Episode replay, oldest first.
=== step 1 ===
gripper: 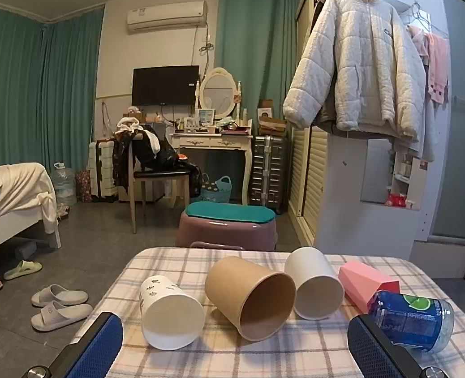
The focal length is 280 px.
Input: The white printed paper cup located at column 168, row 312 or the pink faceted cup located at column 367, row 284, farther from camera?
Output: The pink faceted cup
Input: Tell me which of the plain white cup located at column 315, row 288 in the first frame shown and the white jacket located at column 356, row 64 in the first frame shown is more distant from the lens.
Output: The white jacket
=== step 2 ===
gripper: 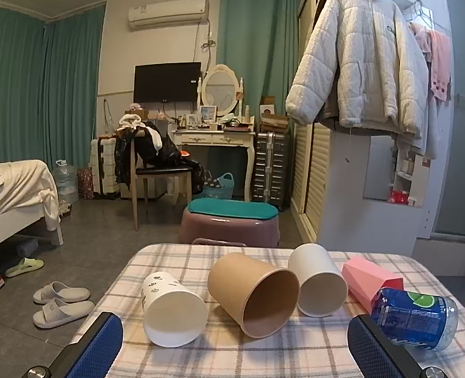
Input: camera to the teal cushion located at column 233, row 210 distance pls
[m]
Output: 0.93 m
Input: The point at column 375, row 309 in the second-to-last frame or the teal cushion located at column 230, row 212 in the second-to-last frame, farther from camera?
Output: The teal cushion located at column 230, row 212 in the second-to-last frame
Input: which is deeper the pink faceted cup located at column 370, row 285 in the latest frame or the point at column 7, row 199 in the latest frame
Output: The point at column 7, row 199 in the latest frame
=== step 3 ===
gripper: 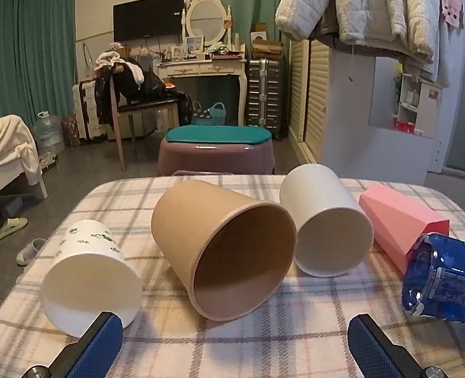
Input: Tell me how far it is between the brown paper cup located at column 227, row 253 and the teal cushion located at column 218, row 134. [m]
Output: 0.60 m
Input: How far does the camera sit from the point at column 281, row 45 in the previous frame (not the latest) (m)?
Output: 2.56 m
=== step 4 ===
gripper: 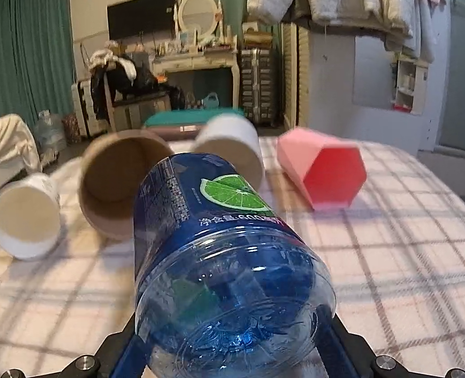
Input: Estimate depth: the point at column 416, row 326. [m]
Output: 0.12 m
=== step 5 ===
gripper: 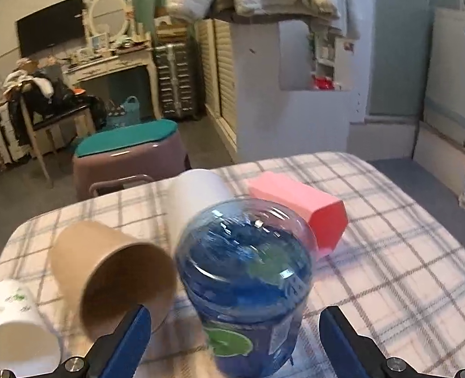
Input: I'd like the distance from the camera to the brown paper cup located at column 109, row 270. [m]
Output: 0.24 m
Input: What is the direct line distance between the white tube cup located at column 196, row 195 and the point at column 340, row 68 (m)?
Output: 1.38 m
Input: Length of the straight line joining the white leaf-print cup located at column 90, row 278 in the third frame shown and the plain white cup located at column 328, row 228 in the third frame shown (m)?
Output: 0.18 m
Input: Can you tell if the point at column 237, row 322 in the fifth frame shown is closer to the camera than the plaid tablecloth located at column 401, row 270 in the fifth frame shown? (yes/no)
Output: Yes
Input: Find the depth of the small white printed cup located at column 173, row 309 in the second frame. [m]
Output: 0.27 m
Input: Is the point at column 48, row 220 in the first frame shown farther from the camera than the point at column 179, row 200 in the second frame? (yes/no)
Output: No
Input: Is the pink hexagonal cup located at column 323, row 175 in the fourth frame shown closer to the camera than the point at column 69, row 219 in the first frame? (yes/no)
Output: Yes
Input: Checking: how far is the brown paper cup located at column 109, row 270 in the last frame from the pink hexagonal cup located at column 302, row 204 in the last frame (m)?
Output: 0.19 m
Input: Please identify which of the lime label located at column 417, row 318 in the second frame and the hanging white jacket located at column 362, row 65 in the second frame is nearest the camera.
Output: The lime label
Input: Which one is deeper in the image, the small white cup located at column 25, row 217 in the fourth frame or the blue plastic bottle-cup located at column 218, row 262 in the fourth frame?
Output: The small white cup
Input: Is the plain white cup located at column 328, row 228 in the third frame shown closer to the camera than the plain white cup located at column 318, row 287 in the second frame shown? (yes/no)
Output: Yes
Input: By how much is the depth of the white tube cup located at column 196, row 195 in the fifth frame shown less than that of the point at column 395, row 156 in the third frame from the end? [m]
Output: 0.94 m
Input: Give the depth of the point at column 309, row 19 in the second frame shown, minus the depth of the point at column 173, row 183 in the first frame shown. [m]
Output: -0.87 m
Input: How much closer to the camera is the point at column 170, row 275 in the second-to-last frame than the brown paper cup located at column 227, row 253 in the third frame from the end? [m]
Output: 0.16 m
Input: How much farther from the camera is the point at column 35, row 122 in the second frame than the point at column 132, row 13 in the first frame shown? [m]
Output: 0.41 m
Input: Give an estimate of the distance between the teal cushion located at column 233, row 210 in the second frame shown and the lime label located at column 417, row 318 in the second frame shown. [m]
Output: 0.73 m
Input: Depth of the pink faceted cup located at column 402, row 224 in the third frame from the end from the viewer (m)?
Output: 0.21 m
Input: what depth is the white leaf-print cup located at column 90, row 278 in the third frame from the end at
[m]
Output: 0.15 m
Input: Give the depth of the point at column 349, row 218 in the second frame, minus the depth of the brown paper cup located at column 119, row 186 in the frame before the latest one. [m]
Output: 1.06 m
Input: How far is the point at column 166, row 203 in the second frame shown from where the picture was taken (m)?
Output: 2.62 m
